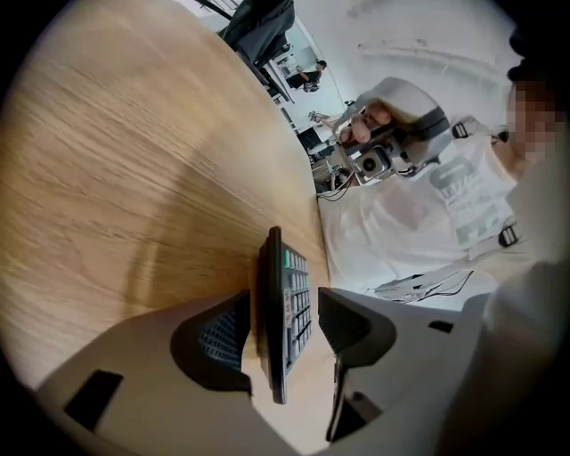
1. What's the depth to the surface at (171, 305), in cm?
Maybe 7.2 centimetres.
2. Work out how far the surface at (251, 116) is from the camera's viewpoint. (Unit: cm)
Depth: 21.1 centimetres.
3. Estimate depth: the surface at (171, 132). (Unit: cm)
8.2 centimetres, roughly.
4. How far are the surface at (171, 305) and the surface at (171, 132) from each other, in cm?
Best guess: 14.0 centimetres.
